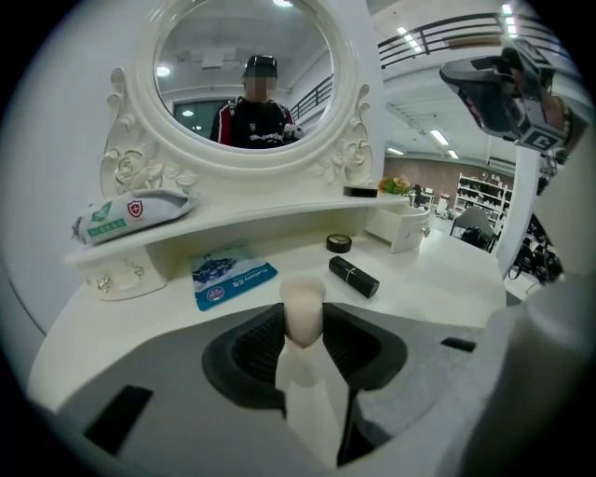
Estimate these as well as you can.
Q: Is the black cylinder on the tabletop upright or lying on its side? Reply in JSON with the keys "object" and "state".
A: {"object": "black cylinder", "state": "lying on its side"}
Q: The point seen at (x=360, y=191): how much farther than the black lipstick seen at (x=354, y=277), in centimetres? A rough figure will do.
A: 11 centimetres
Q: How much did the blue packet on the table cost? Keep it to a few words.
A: Can't tell from the photo.
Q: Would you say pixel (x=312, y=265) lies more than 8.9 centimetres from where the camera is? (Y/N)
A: Y
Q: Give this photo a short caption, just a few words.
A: Gripper at a white dressing table
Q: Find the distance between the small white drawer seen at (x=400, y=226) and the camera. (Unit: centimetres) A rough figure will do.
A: 22 centimetres
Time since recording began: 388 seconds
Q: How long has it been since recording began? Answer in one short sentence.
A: It has been 388 seconds since recording began.
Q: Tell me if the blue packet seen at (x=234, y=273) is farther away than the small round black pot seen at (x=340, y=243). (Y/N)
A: N
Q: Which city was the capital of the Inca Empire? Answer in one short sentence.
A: The capital of the Inca Empire was Cusco.
